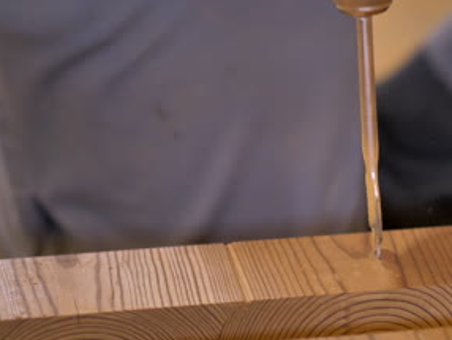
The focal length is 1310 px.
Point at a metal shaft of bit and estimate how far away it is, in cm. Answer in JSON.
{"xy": [369, 130], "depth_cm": 55.4}
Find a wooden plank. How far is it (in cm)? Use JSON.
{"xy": [375, 283], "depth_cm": 56.2}
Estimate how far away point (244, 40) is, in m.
0.612
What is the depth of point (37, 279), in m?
0.573
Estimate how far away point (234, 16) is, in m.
0.608
